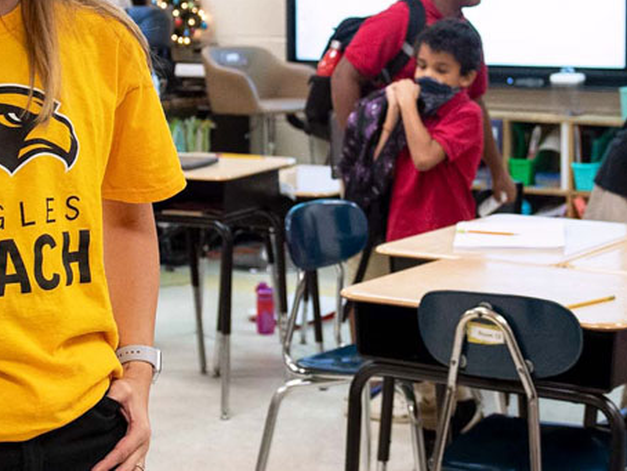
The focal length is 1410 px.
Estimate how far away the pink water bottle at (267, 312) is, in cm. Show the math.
Edges: (266, 282), (265, 335)
True size ≈ 21.1 cm
Apparent size = sqrt((266 - 265)^2 + (335 - 282)^2) = 53 px
Distance from the camera = focal length * true size / apparent size = 1410 * 21.1 / 53 = 561.3 cm
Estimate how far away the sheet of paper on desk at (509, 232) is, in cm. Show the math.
Edges: (455, 231), (565, 232)
True size ≈ 27.7 cm
Apparent size = sqrt((565 - 455)^2 + (232 - 231)^2) = 110 px
Distance from the camera = focal length * true size / apparent size = 1410 * 27.7 / 110 = 355.1 cm
